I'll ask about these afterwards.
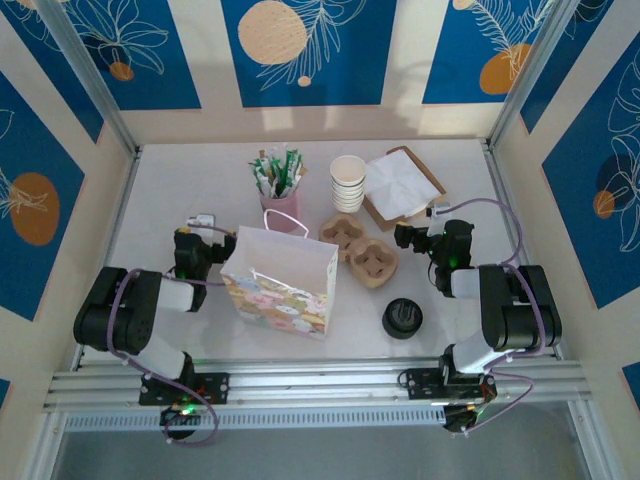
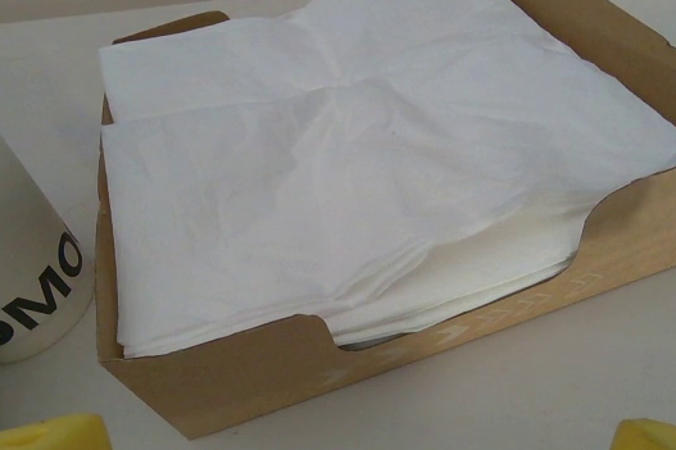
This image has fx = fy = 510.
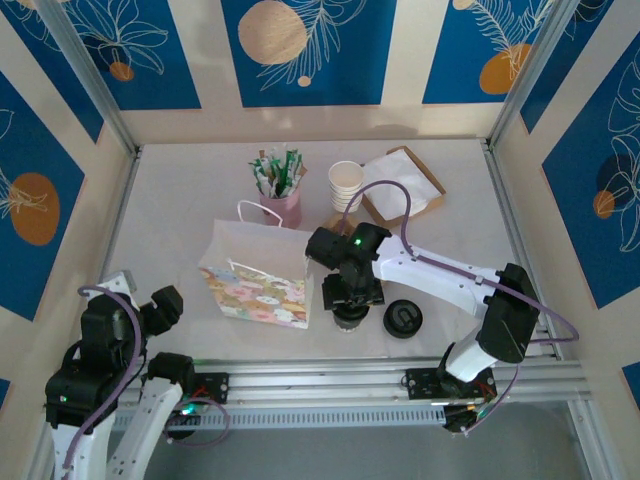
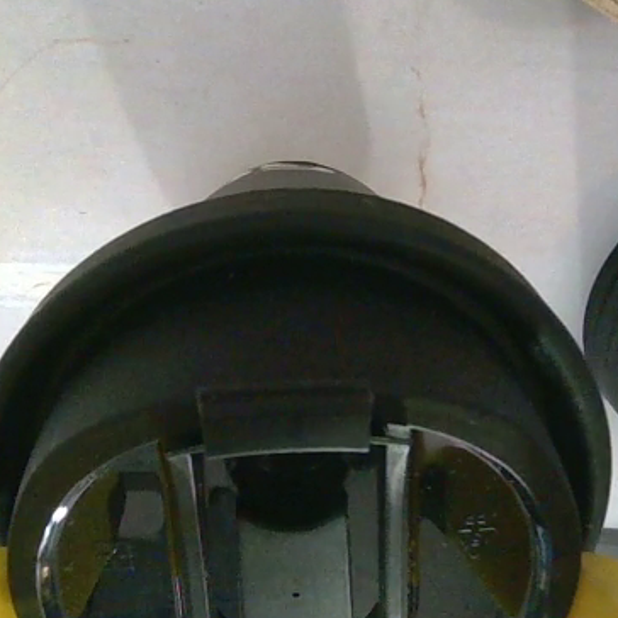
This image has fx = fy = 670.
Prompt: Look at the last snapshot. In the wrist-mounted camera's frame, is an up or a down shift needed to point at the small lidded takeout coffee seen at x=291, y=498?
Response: up

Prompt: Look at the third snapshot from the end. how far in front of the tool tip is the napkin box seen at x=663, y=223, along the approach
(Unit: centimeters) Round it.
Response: 8

